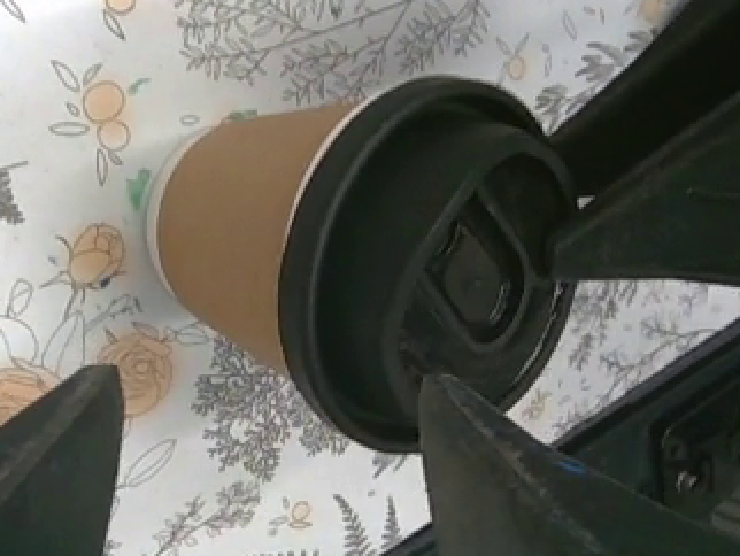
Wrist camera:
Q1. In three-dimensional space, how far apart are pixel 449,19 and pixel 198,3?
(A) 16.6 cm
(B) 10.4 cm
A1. (B)

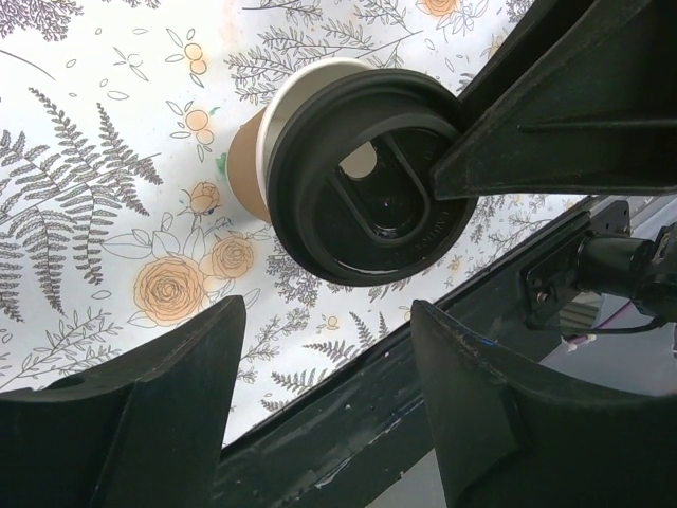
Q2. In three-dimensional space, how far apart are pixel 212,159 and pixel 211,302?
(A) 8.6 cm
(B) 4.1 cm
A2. (A)

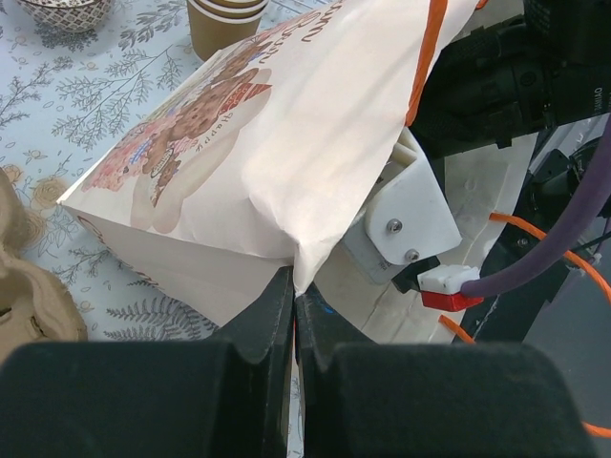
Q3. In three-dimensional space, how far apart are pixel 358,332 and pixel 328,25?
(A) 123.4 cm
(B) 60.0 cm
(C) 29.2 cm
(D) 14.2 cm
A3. (D)

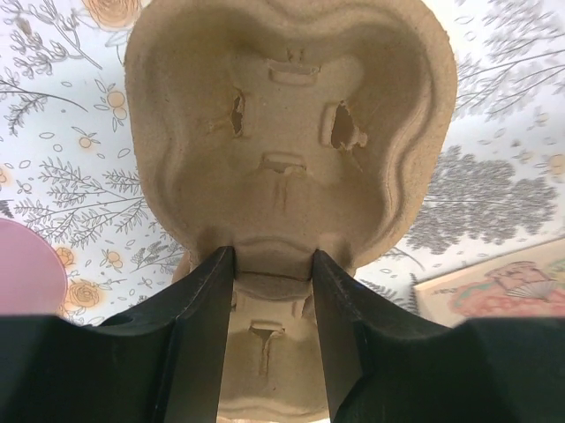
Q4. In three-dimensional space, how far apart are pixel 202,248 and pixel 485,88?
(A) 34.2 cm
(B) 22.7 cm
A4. (B)

